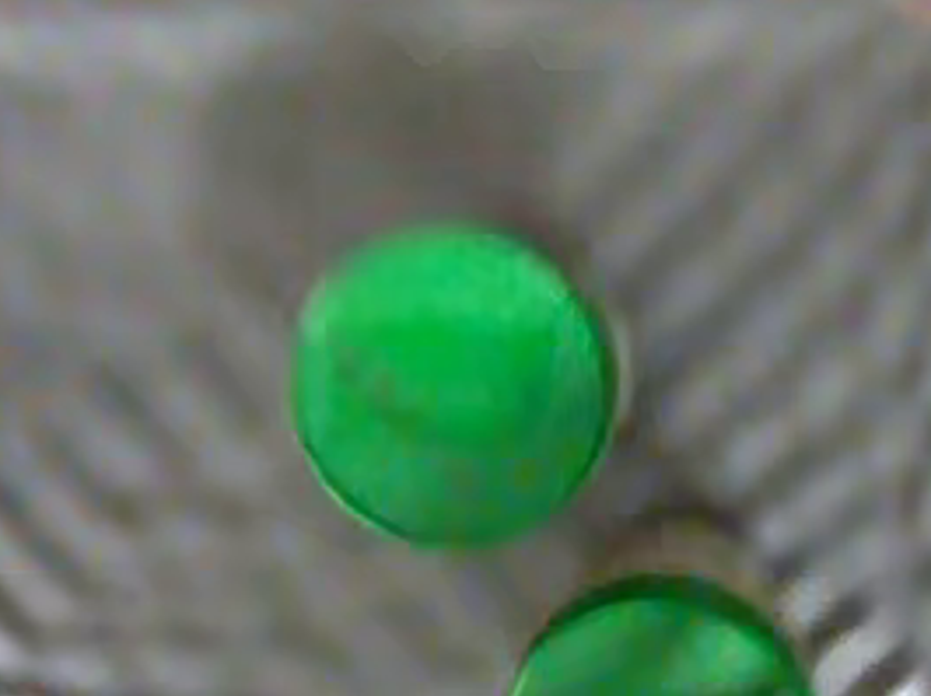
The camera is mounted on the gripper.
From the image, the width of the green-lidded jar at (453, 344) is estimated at 6.7 centimeters.
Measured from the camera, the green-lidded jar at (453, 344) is 22.5 centimeters away.
